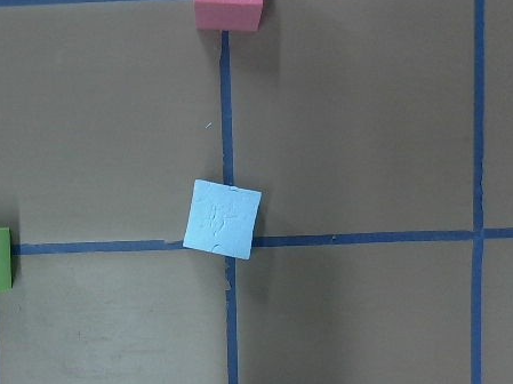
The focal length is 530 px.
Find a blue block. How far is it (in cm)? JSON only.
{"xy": [222, 218], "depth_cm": 46.1}
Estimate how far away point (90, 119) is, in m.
0.514
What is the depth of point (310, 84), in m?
0.508
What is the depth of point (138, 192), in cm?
51.8
